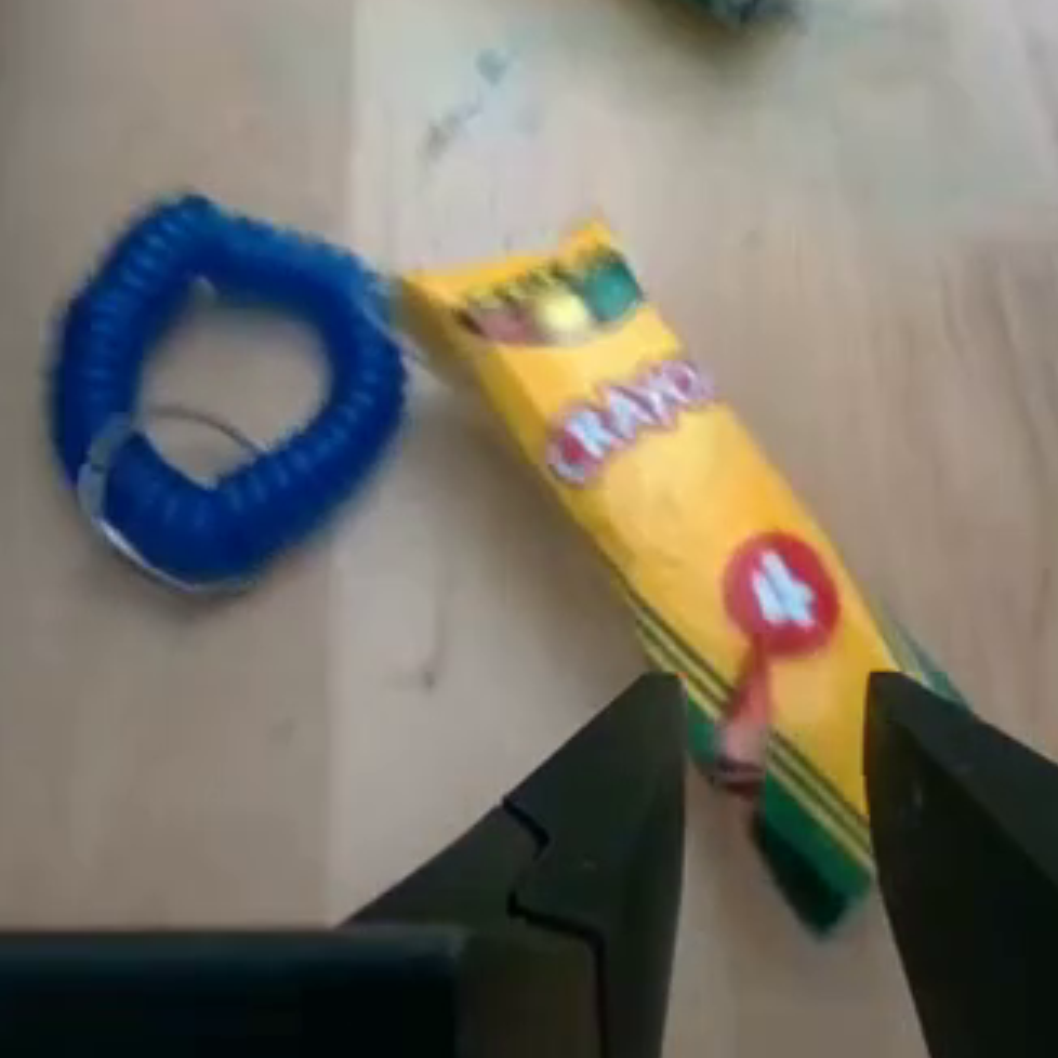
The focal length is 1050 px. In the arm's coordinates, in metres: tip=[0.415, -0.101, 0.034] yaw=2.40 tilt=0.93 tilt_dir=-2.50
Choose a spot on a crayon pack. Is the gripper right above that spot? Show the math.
Crayon pack: at (653, 546)
Spot straight below the gripper: (733, 751)
Offset right in the image ≈ -0.010 m
Offset up in the image ≈ 0.022 m
Image right, in the arm's axes = (cos(yaw), sin(yaw)) = (cos(2.40), sin(2.40)) = (-0.737, 0.675)
Image up, in the arm's axes = (-sin(yaw), cos(yaw)) = (-0.675, -0.737)
Move = offset right × image right + offset up × image up = -0.010 × (-0.737, 0.675) + 0.022 × (-0.675, -0.737) = (-0.007, -0.023) m
Target = tip + move = (0.415, -0.101) + (-0.007, -0.023) = (0.408, -0.124) m
Distance to move = √((-0.007)² + (-0.023)²) = 0.024 m
Lined up (within 0.02 m)? 0.024 ≥ 0.02, so no
